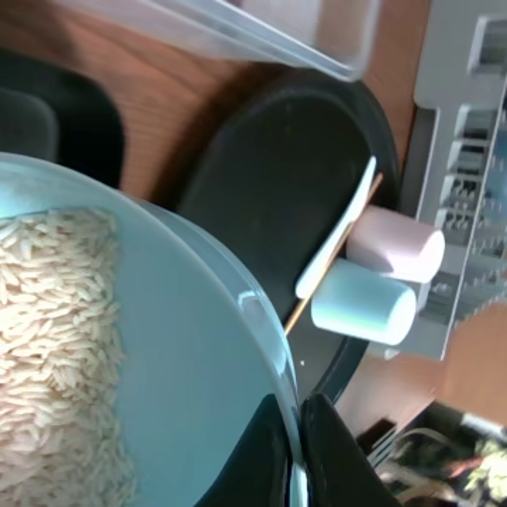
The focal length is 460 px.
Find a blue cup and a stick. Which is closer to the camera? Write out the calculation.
Blue cup: at (364, 303), depth ≈ 43.2 cm
Stick: at (379, 178), depth ≈ 50.0 cm
Depths: 43.2 < 50.0
Answer: blue cup
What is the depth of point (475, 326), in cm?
101.6
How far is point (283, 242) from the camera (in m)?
0.394
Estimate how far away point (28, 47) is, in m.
0.201
